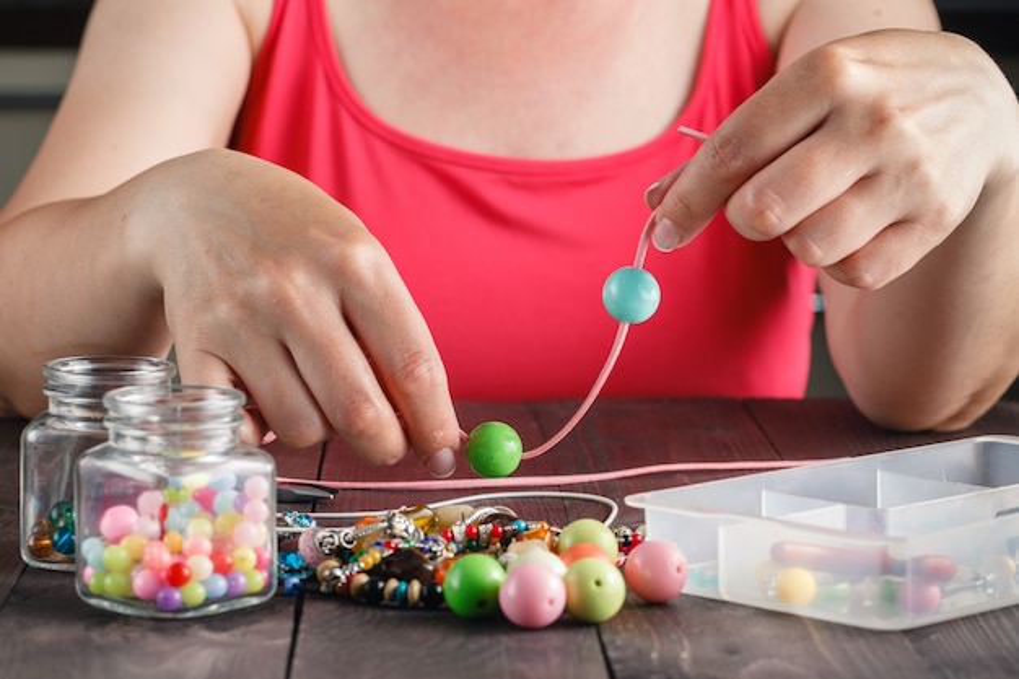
far object the jar with colorful beads seen at (174, 507) vs the beading string seen at (568, 429):
The beading string.
width of the pink bead seen at (533, 596) in scene:
0.020 m.
the jar with colorful beads seen at (174, 507) grip opening:
0.061 m.
